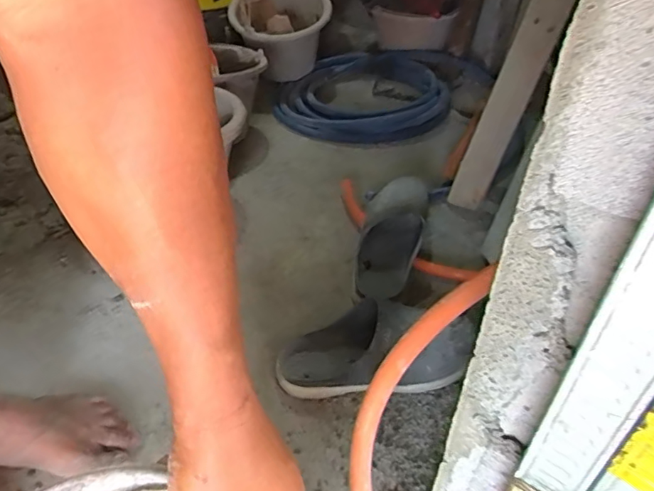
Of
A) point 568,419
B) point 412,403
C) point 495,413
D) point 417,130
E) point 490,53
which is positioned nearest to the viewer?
point 568,419

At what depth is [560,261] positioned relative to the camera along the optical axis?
0.243m

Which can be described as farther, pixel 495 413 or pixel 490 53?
pixel 490 53

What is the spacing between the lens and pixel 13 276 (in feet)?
2.537

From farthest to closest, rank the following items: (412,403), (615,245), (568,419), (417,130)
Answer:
(417,130), (412,403), (568,419), (615,245)

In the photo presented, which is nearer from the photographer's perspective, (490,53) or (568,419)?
(568,419)

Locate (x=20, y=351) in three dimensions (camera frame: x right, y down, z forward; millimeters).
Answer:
(-407, 140, 679)

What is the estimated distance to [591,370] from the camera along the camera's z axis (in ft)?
0.779

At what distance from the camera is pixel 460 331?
64.6 centimetres

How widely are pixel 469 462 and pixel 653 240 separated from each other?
0.248 metres

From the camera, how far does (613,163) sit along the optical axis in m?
0.203

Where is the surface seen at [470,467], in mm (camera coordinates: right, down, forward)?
(107, 166, 382)

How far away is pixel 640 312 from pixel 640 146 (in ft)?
0.217

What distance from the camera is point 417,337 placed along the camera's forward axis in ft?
1.342

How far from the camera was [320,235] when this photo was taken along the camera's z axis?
852mm

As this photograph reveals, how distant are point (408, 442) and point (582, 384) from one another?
0.374 m

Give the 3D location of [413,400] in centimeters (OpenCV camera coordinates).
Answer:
(10.5, 18.9, 62.2)

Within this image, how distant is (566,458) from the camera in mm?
280

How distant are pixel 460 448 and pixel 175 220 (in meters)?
0.271

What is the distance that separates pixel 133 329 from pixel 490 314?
1.798ft

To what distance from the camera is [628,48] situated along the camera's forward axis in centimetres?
18.0

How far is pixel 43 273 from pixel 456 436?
66.7 centimetres

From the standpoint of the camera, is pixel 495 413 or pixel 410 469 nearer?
pixel 495 413
